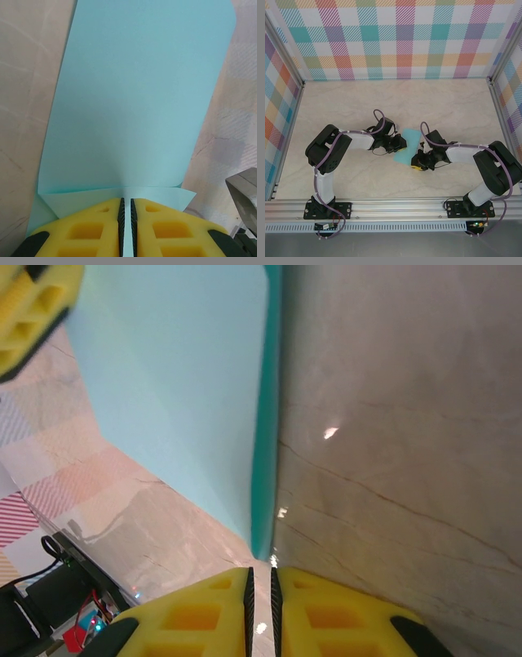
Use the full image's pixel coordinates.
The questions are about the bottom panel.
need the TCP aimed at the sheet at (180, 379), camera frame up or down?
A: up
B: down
A
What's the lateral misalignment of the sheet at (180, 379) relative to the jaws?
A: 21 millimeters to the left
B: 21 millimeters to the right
A
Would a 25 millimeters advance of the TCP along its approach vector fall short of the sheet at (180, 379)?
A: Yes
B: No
B
